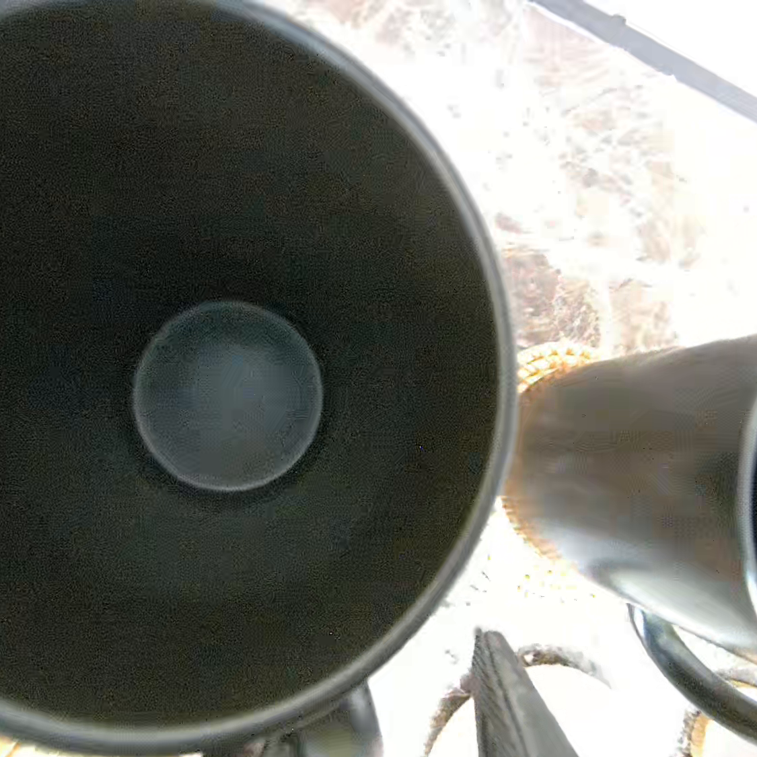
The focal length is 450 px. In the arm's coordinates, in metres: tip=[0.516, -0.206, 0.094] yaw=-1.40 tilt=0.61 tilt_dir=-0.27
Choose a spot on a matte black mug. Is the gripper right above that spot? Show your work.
Matte black mug: pixel (167, 350)
Going straight down, the gripper lands at: (322, 568)
Gap right in the picture ~ -0.053 m
Gap up in the picture ~ 0.071 m
Picture right, in the arm's axes = (cos(yaw), sin(yaw)) = (cos(-1.40), sin(-1.40)) = (0.170, -0.985)
Picture up, in the arm's axes = (-sin(yaw), cos(yaw)) = (0.985, 0.170)
Move = gap right * picture right + gap up * picture up = -0.053 * (0.170, -0.985) + 0.071 * (0.985, 0.170) = (0.061, 0.064) m
Target = tip + move = (0.516, -0.206) + (0.061, 0.064) = (0.577, -0.142) m
Length of the move = sqrt(0.061**2 + 0.064**2) = 0.088 m
Lined up (within 0.02 m)? 0.088 >= 0.02, so no
